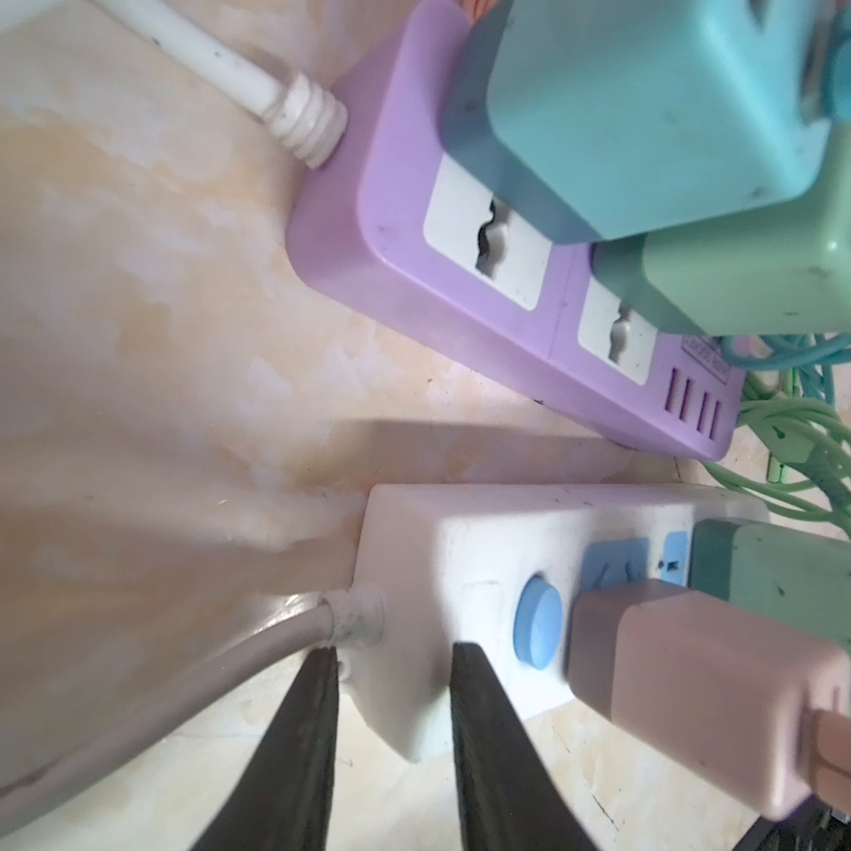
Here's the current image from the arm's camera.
[request] Please report the left/right offset of the white power strip at column 456, row 562 from the gripper. In cm, please.
[reply] right 1.4
[request] In the direction the gripper is pointing, how far off is the white power strip at column 456, row 562 (cm)? Digits only.
[reply] 1.2
[request] Compute the up-down displacement of the white power strip at column 456, row 562 from the gripper's pointing axis in the tool frame. In cm, please.
[reply] up 1.7
